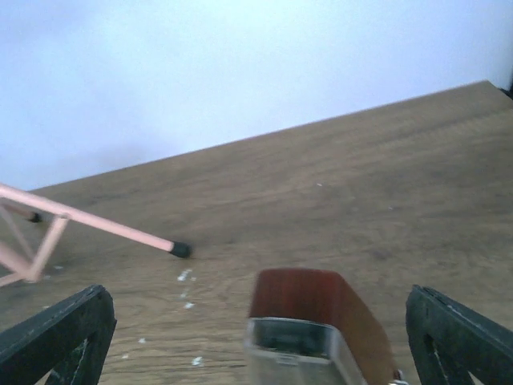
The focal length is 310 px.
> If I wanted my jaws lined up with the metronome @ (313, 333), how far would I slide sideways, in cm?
2.0cm right
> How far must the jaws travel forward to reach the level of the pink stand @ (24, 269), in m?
~0.254m
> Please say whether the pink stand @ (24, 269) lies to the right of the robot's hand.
no
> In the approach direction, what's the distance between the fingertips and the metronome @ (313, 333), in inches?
~0.5in
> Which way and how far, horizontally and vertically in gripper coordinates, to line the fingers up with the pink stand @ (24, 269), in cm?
31.2cm left, then 19.5cm down
